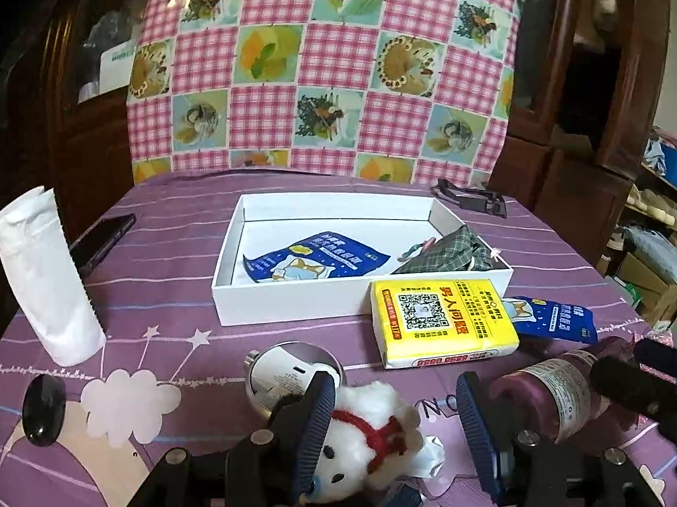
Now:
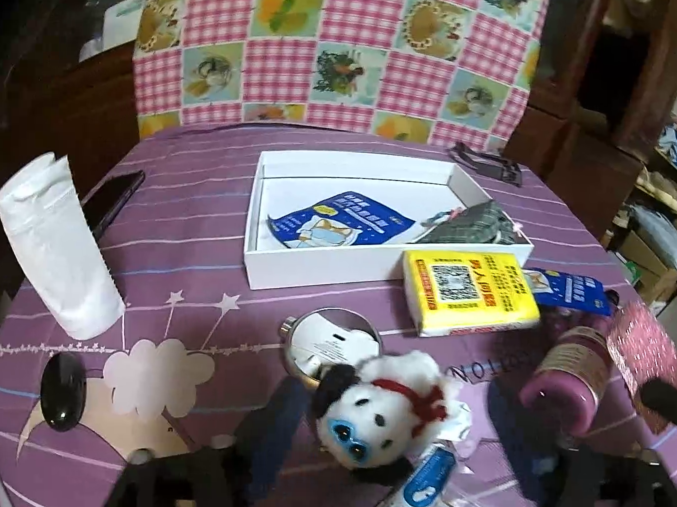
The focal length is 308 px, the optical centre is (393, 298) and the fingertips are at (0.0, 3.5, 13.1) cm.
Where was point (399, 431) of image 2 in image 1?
[351, 464]
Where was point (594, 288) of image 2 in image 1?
[582, 317]
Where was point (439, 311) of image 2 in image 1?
[404, 341]
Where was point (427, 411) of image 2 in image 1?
[382, 444]
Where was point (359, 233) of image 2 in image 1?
[331, 270]
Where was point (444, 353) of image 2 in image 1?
[414, 386]
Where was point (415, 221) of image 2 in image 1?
[391, 257]
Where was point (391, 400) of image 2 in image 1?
[342, 431]
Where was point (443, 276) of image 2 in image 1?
[409, 305]
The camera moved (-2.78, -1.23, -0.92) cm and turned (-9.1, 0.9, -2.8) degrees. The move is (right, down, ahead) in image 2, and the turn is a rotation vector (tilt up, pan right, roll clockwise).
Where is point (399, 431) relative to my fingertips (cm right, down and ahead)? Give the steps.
In image 1: (351, 464)
Lens distortion: too large to triangulate
Estimated depth ~ 14.7 cm
Right of the camera ~ 0.3 cm
Down from the camera ~ 6.8 cm
From the fingertips = (right, down, depth) - fingertips = (0.3, 6.8, 14.7) - (0.0, 3.5, 13.1) = (0.3, 3.3, 1.6) cm
Would closing now pinch that exact spot? no
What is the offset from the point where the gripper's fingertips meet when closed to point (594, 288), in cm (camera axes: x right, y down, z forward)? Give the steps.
In image 1: (582, 317)
Lens distortion: too large to triangulate
Estimated depth ~ 25.3 cm
Right of the camera ~ 19.5 cm
Down from the camera ~ -1.0 cm
From the fingertips = (right, down, depth) - fingertips = (19.5, -1.0, 25.3) - (0.0, 3.5, 13.1) = (19.5, -4.5, 12.2) cm
Would closing now pinch that exact spot? no
